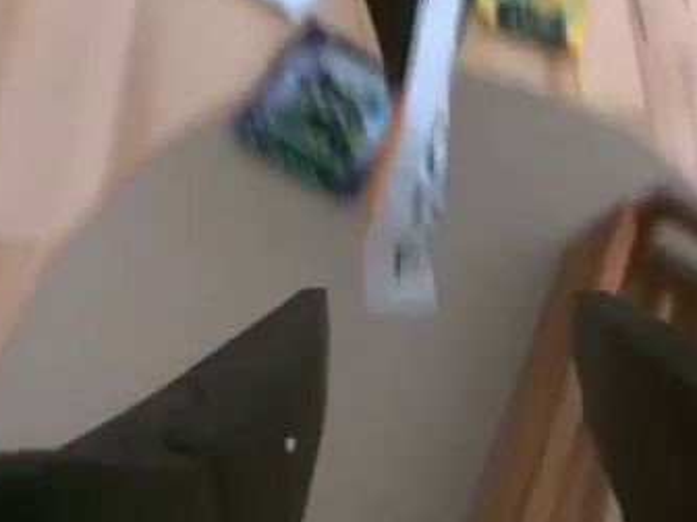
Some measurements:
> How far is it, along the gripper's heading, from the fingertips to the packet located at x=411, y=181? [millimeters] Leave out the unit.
12
